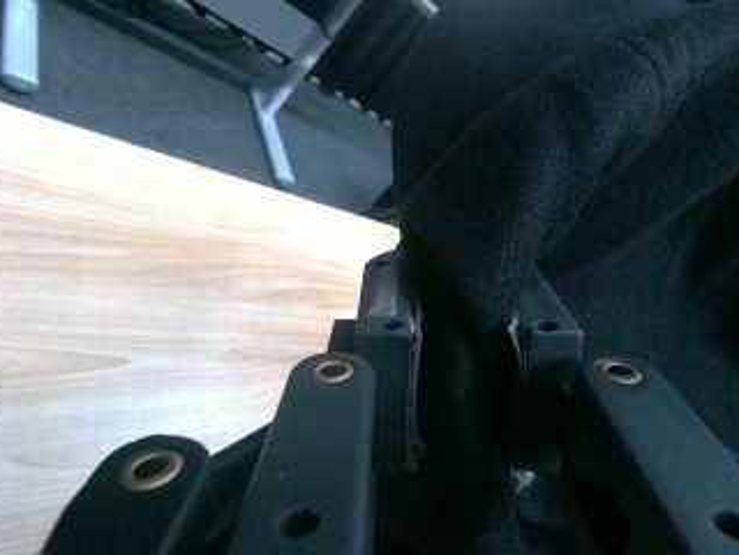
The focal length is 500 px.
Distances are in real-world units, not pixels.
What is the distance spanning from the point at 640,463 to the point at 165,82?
1.710m

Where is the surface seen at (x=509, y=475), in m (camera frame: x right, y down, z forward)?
(0.024, 0.034, 0.084)

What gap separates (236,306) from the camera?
0.386 metres

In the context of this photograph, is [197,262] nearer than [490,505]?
No

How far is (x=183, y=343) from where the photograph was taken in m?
0.333

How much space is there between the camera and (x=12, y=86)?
1.136m

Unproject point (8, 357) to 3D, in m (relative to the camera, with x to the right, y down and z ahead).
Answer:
(-0.180, 0.040, 0.259)

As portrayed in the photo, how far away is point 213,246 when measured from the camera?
1.332 feet

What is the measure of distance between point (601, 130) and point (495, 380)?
48mm

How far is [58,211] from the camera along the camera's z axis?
329 millimetres

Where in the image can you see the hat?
(650, 174)

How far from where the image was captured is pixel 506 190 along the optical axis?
0.083 meters

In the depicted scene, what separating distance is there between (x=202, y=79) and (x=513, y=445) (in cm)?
181.0

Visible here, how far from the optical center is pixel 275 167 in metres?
1.594

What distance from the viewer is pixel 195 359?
332 mm

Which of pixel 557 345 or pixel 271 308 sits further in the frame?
pixel 271 308

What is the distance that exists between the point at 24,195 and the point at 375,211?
1.308 metres

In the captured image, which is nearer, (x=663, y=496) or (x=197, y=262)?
(x=663, y=496)
